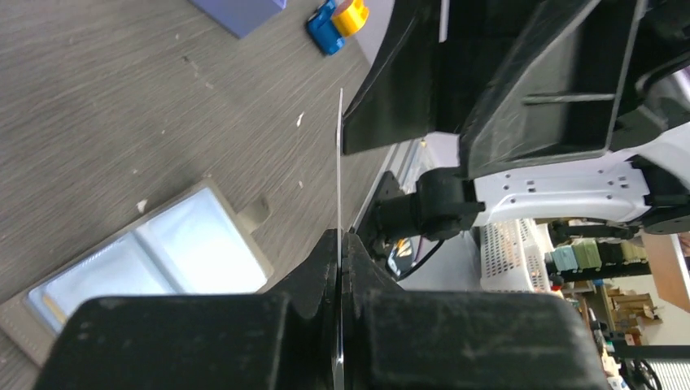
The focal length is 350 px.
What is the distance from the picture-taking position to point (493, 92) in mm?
114

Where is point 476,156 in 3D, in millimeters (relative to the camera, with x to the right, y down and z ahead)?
(41, -12, 110)

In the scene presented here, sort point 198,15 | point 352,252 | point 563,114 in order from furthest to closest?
point 198,15 > point 563,114 > point 352,252

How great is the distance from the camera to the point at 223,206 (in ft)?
0.930

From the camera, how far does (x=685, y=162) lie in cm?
32.2

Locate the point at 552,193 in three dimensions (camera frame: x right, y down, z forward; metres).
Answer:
(0.249, -0.002, 0.420)

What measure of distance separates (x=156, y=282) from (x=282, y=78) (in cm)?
29.2

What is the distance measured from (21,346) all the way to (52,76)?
174 mm

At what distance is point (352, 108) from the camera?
149 mm

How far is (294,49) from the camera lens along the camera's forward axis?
18.97 inches

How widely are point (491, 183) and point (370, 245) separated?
177 millimetres

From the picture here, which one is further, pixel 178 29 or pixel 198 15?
pixel 198 15

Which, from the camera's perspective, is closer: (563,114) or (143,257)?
(563,114)

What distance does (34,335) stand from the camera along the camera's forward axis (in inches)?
7.61

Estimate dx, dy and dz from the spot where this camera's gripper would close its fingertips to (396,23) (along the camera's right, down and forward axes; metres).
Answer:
(0.028, -0.102, 0.020)

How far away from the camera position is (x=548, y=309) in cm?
3.3

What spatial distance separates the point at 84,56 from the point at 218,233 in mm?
166

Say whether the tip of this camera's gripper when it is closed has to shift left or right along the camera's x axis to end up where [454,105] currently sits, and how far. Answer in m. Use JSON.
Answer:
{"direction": "right", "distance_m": 0.062}

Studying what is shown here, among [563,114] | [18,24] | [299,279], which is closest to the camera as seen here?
[299,279]

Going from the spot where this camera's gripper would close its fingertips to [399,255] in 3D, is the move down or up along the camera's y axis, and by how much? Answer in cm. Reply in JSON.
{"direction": "down", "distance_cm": 7.4}

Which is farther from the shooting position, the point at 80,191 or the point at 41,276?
the point at 80,191

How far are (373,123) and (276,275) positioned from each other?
23.9 centimetres

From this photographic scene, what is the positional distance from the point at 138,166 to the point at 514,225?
0.794 m

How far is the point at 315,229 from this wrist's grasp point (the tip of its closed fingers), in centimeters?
27.3

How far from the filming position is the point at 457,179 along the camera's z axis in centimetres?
45.0

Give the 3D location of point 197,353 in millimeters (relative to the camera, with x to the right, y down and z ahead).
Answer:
(-13, 14, 31)

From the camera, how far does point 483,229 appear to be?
2.954 ft
